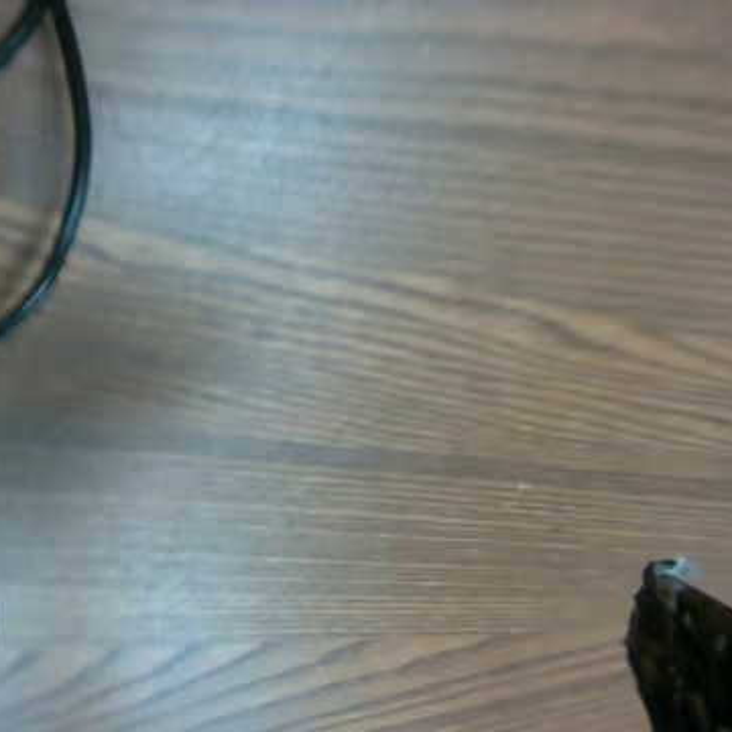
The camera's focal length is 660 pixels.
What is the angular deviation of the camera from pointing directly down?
approx. 29°
